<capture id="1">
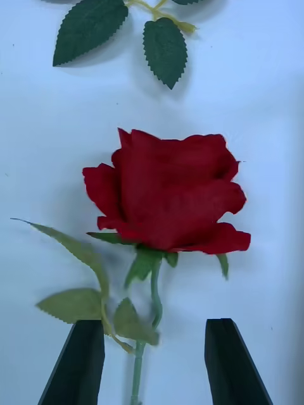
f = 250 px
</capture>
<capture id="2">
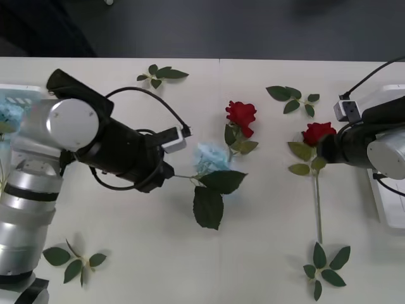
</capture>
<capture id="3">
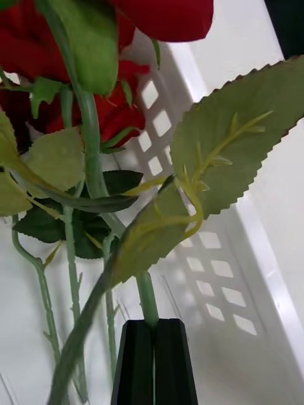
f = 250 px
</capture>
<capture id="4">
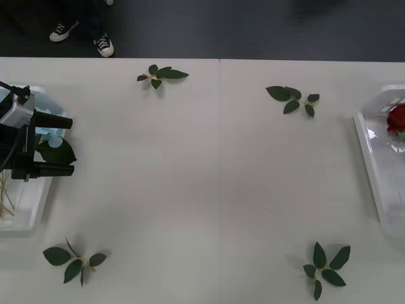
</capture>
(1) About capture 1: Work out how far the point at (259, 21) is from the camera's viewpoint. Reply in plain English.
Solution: Close to 16.0 cm.
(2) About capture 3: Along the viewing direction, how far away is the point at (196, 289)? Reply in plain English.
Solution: Maybe 24.3 cm.
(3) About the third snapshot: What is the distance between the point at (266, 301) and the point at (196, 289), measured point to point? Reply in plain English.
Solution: It's about 8.6 cm.
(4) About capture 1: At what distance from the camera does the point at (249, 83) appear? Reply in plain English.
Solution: It's 16.3 cm away.
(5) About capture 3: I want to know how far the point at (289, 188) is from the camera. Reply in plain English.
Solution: About 32.0 cm from the camera.
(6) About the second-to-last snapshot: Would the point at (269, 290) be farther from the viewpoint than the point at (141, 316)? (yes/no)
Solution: No
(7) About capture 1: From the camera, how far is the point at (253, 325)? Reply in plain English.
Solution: Its depth is about 17.4 cm.
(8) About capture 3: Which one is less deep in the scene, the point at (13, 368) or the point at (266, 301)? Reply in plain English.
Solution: Closer: the point at (266, 301)
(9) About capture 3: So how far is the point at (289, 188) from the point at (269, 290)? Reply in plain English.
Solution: 20.3 cm
